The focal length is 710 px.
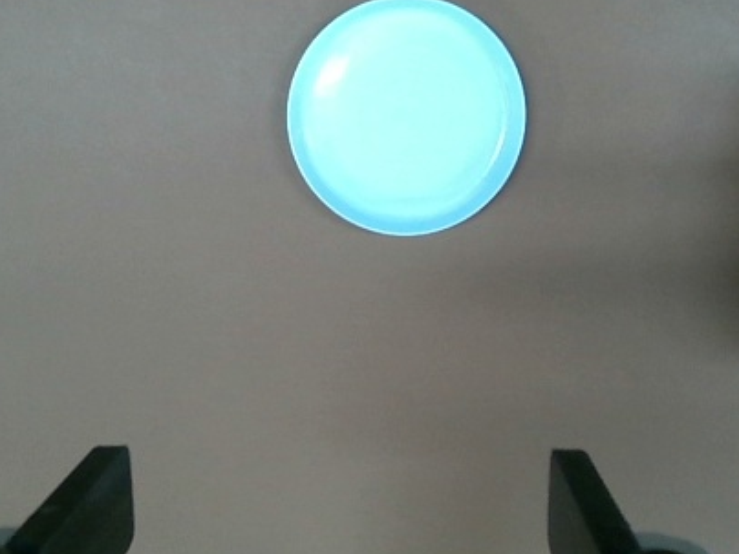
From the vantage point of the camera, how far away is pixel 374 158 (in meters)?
0.565

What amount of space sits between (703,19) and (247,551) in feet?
1.947

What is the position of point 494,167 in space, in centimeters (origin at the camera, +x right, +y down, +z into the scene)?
(10.0, -8.8, 55.7)

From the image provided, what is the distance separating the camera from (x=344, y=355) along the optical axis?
0.610 metres

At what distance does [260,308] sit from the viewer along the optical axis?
23.73 inches

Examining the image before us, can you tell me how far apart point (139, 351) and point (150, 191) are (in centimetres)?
14.0

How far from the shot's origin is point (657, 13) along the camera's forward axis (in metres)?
0.532

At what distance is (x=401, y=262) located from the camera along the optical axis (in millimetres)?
588

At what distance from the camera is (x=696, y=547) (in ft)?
2.099

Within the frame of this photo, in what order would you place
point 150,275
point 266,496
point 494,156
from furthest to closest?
point 266,496
point 150,275
point 494,156

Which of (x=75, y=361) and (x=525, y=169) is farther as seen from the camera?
(x=75, y=361)

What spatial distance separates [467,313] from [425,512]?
0.186 metres

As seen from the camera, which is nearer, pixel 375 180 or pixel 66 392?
pixel 375 180

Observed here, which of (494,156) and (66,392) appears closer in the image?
(494,156)

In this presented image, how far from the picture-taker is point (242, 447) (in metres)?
0.634

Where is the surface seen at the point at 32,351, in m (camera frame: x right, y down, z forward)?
(-0.290, 0.064, 0.621)

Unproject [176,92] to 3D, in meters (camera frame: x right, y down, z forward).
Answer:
(-0.155, -0.149, 0.562)

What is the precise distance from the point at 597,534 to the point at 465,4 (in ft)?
1.611

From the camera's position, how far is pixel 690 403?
60.7 cm

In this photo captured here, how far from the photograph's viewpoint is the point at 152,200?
584mm

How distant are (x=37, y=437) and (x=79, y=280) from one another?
151 millimetres

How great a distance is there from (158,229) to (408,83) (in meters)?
0.239

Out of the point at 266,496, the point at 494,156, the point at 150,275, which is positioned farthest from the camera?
the point at 266,496
